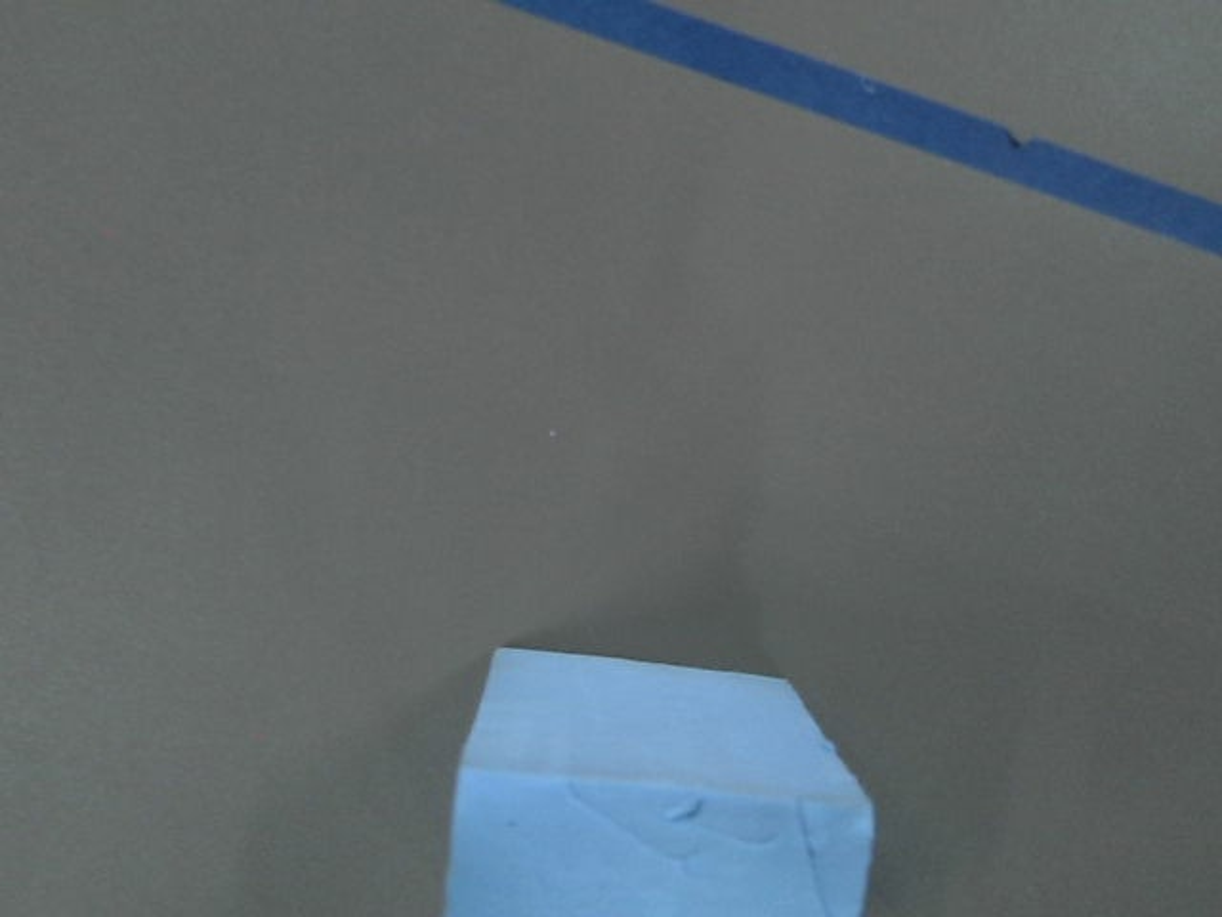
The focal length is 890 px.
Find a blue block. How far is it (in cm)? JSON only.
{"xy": [631, 788], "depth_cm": 12.6}
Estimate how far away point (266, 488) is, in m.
0.185
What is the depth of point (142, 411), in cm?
18.3
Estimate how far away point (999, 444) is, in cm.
18.7
